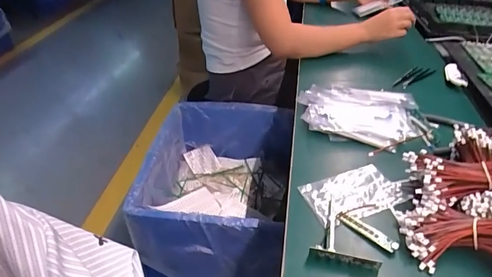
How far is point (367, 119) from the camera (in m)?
0.667
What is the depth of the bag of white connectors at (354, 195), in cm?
52.6
